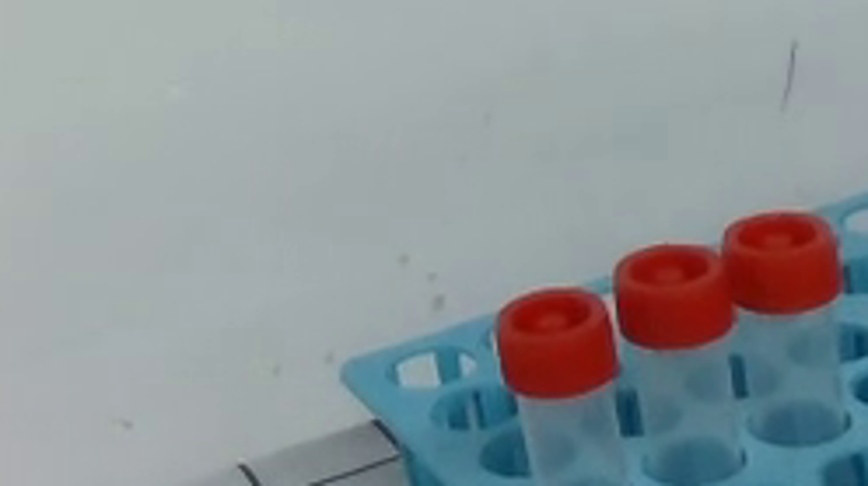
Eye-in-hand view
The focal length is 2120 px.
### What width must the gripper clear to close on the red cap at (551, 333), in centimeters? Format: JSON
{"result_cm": 2.7}

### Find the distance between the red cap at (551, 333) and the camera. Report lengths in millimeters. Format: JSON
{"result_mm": 502}

